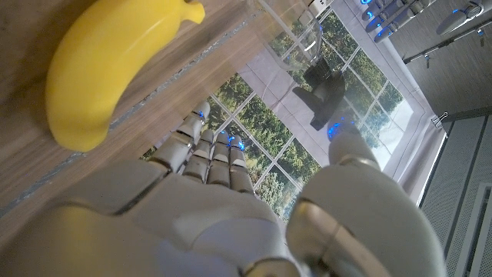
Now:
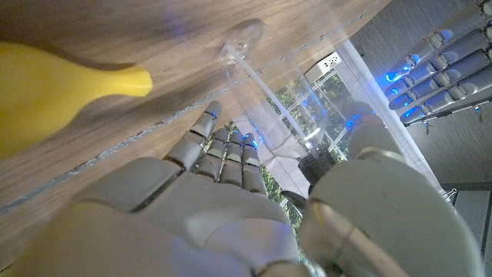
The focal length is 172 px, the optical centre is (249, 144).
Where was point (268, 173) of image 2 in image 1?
[274, 116]
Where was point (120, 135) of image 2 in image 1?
[170, 69]
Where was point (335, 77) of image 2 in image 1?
[332, 15]
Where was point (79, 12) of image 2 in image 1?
out of view
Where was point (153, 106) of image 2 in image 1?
[191, 42]
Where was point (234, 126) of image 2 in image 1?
[239, 77]
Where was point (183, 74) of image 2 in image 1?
[212, 11]
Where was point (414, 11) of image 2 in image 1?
out of view
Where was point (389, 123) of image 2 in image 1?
[385, 57]
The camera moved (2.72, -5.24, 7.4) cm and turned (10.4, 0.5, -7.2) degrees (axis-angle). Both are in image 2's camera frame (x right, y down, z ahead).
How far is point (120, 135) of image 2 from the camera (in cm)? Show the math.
Match in image 1: (170, 69)
Lens distortion: small, but non-square pixels can throw off triangulation
Estimated depth ≈ 16.2 cm
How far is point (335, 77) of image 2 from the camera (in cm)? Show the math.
Match in image 1: (332, 15)
Lens distortion: small, but non-square pixels can throw off triangulation
Estimated depth ≈ 75.3 cm
